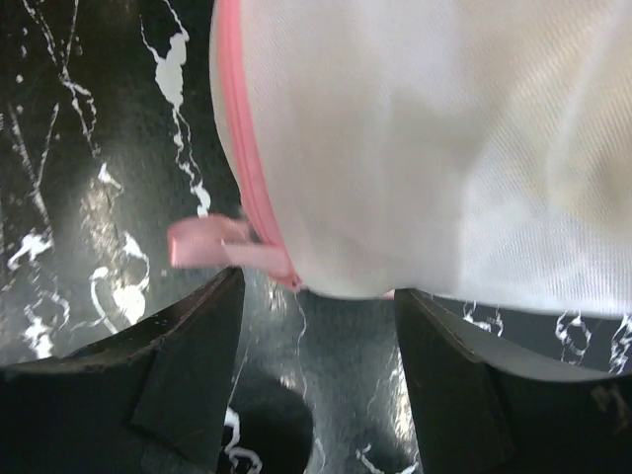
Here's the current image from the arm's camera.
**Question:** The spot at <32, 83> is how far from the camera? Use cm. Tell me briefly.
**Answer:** It's about 14.9 cm away.

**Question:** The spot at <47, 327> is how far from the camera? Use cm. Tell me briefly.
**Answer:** It's about 18.7 cm away.

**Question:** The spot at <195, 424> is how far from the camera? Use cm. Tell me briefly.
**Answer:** It's about 9.4 cm away.

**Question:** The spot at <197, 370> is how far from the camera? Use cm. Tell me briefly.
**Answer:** It's about 9.6 cm away.

